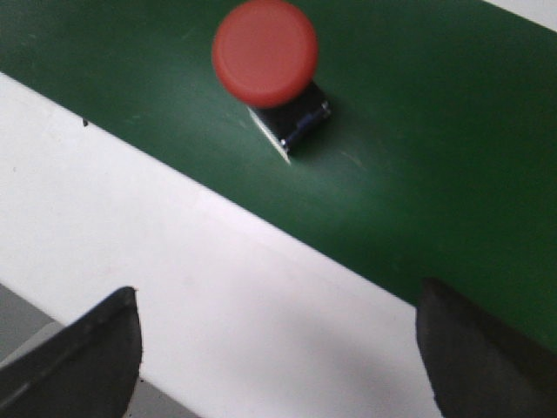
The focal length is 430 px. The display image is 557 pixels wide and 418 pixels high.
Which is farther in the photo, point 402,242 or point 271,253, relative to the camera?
point 271,253

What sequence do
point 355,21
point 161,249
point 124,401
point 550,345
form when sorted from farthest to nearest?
point 161,249, point 355,21, point 550,345, point 124,401

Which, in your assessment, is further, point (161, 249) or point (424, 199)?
point (161, 249)

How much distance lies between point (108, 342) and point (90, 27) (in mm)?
209

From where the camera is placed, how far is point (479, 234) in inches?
8.20

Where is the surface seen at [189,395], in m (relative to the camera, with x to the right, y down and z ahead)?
(-0.057, 0.131, 0.288)

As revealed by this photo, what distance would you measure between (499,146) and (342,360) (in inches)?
6.20

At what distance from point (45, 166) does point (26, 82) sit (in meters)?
0.08

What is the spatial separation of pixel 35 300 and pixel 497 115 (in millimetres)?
315

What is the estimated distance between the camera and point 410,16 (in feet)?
0.73

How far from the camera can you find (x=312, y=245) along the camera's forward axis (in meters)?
0.22

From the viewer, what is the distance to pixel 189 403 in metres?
0.29

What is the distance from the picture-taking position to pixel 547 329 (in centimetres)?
20.1

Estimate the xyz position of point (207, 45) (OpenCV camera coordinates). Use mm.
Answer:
(-37, -83, 235)

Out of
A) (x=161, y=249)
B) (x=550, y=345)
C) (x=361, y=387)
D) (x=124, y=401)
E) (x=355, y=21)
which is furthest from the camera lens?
(x=161, y=249)

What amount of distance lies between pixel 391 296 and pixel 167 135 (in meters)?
0.17

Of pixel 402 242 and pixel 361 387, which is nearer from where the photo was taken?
pixel 402 242

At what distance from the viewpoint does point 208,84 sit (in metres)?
0.23

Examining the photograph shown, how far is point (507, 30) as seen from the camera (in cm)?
21.5

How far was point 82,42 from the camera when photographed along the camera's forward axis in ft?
0.80

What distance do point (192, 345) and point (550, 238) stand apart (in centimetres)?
21.9

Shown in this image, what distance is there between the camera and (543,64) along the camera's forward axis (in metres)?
0.21

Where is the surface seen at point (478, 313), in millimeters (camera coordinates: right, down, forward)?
(44, 25, 93)
